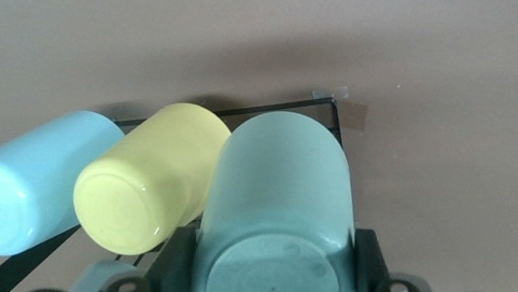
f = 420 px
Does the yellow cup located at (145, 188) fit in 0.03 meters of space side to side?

No.

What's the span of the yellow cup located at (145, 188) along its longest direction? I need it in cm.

Somewhere around 10.0 centimeters.

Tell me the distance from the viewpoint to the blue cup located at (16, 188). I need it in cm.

It's about 21.6 centimeters away.

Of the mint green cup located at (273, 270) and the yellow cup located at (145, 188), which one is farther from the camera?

The yellow cup sits farther back.

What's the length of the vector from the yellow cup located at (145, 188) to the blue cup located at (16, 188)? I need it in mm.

roughly 71 millimeters

